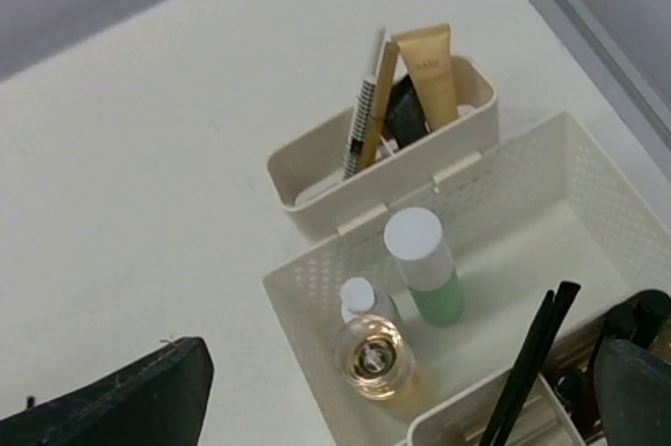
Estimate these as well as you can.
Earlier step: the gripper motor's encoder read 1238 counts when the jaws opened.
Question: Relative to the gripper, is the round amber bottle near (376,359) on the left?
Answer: yep

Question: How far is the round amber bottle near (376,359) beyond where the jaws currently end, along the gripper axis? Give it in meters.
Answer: About 0.092 metres along the axis.

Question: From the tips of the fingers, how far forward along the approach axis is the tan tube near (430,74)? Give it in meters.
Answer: The tan tube near (430,74) is 0.210 metres ahead.

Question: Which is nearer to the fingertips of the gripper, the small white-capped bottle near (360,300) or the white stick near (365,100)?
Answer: That's the small white-capped bottle.

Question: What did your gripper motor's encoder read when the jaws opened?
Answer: It read 1238 counts.

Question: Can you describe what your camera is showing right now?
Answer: I'm looking down at a pale surface with an off-white basket that has smaller containers attached to it. The containers hold small bottles, tubes and slim stick-like items that look like cosmetics. Dark parts that are probably my gripper's fingers show at the bottom corners.

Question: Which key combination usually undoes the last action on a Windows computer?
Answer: Ctrl+Z

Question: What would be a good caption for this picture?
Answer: Small bottles, tubes and slim sticks sorted into an off-white organizer on a pale surface.

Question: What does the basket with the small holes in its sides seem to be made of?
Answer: It seems to be made of off-white plastic.

